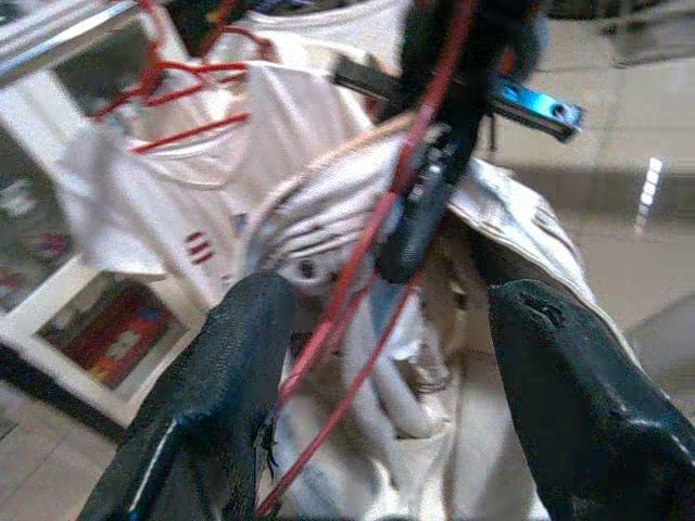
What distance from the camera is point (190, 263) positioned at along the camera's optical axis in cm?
61.7

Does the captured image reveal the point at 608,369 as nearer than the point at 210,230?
Yes

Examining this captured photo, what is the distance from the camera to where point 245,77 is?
1.795 ft

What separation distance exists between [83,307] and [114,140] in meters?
0.629

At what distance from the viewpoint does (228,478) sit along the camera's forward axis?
0.216ft

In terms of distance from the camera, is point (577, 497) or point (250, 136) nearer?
point (577, 497)

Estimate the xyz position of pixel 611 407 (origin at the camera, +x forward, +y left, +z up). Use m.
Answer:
(0.061, -0.036, -0.020)

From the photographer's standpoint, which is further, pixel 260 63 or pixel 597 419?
pixel 260 63

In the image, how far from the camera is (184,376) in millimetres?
64

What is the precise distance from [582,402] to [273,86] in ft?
1.611

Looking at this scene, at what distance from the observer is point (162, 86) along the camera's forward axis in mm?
504

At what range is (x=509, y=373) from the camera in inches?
3.61

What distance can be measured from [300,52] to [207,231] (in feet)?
0.848

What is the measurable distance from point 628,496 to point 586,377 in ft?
0.052

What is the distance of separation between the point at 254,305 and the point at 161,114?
20.15 inches

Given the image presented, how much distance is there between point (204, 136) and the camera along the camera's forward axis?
1.732 feet

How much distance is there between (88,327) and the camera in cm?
102.1

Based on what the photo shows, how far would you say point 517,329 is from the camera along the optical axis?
0.087 metres

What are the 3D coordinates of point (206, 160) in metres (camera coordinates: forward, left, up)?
(0.542, 0.172, 0.126)

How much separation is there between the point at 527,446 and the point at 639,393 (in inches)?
1.16

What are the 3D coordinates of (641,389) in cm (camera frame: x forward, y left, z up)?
(6.2, -4.1, -1.8)

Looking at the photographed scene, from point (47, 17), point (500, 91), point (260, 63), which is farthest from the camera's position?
point (47, 17)

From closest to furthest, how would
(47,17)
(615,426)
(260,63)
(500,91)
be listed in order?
(615,426), (500,91), (260,63), (47,17)
